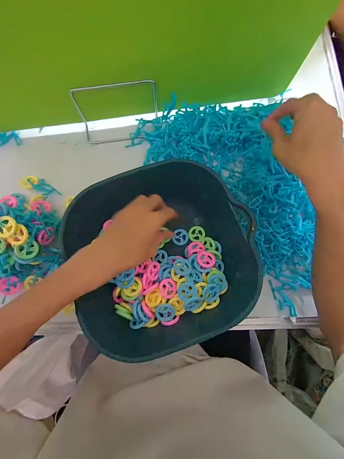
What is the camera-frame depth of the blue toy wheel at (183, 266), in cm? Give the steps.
Edge pixels: (181, 257), (181, 276)
Actual span across the view: about 3.1 cm
Span in pixels = 276 - 257 = 19 px
Focal length: about 210 px
Depth = focal length * actual span / span in pixels = 210 * 3.1 / 19 = 34.3 cm
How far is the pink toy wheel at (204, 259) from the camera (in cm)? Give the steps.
Edge pixels: (196, 260), (215, 260)
Actual span across the view: about 3.2 cm
Span in pixels = 215 - 196 = 19 px
Depth = focal length * actual span / span in pixels = 210 * 3.2 / 19 = 35.4 cm
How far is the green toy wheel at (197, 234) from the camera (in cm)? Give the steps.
Edge pixels: (188, 233), (205, 233)
Actual span across the view: about 3.1 cm
Span in pixels = 205 - 188 = 17 px
Depth = focal length * actual span / span in pixels = 210 * 3.1 / 17 = 38.3 cm
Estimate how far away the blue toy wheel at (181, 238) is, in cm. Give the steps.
Edge pixels: (180, 228), (180, 246)
Actual span across the view: about 3.1 cm
Span in pixels = 246 - 228 = 18 px
Depth = focal length * actual span / span in pixels = 210 * 3.1 / 18 = 36.2 cm
